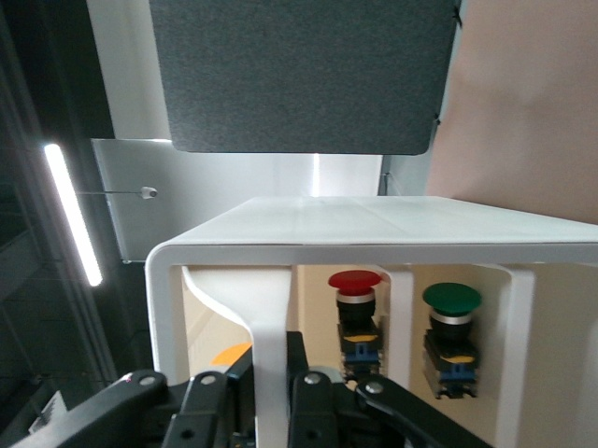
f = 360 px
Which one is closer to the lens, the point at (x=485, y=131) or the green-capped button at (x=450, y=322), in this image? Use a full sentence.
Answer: Of the point at (x=485, y=131) and the green-capped button at (x=450, y=322), the camera is closer to the green-capped button at (x=450, y=322).
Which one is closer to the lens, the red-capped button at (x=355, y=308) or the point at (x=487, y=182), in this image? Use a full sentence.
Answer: Of the red-capped button at (x=355, y=308) and the point at (x=487, y=182), the camera is closer to the red-capped button at (x=355, y=308).
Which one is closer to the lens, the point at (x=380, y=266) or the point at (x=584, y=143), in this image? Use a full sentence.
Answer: Of the point at (x=380, y=266) and the point at (x=584, y=143), the camera is closer to the point at (x=380, y=266).
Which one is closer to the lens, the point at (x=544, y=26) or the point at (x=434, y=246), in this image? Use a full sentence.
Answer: Of the point at (x=544, y=26) and the point at (x=434, y=246), the camera is closer to the point at (x=434, y=246).
